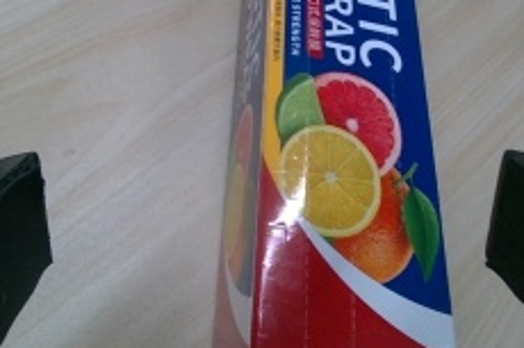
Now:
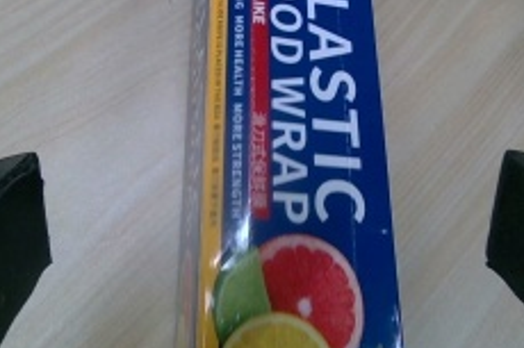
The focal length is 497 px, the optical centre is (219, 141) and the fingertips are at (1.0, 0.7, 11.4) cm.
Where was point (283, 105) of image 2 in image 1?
out of view
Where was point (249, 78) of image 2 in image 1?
out of view
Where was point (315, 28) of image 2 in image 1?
out of view
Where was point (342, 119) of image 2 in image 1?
[382, 0]
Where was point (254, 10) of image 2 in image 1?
out of view
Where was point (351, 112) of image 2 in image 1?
out of view
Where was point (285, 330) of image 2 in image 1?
[335, 138]
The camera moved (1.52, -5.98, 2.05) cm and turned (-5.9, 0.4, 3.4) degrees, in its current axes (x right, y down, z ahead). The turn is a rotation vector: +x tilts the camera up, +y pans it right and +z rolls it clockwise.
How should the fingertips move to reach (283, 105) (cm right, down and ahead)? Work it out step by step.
Match in image 1: out of view, so can't triangulate
Estimated depth ≈ 13.4 cm
Right of the camera = (x - centre x) · depth / focal length = (283 - 219) · 13.4 / 497 = 1.7 cm
Down from the camera = (y - centre y) · depth / focal length = (105 - 141) · 13.4 / 497 = -1.0 cm
Offset = (right, down, depth) - fingertips = (1.7, -1.0, 13.4) - (1.0, 0.7, 11.4) = (0.7, -1.7, 2.0) cm
Would the fingertips close on that exact spot? no
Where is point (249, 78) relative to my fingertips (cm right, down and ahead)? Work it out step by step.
Match in image 1: out of view, so can't triangulate
Estimated depth ≈ 13.5 cm
Right of the camera = (x - centre x) · depth / focal length = (249 - 219) · 13.5 / 497 = 0.8 cm
Down from the camera = (y - centre y) · depth / focal length = (78 - 141) · 13.5 / 497 = -1.7 cm
Offset = (right, down, depth) - fingertips = (0.8, -1.7, 13.5) - (1.0, 0.7, 11.4) = (-0.2, -2.4, 2.1) cm
Would the fingertips close on that exact spot? no
